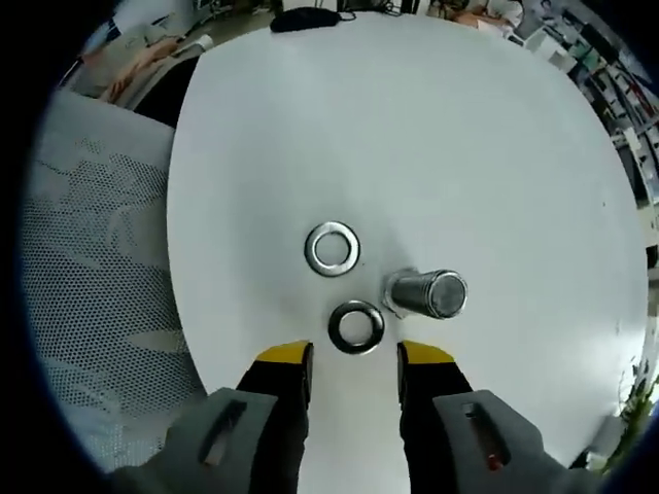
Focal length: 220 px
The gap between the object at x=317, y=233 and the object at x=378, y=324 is 0.017 meters.
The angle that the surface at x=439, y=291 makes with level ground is 11 degrees.
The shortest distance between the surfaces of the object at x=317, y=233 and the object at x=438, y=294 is 0.023 meters.
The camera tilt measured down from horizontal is 80 degrees.
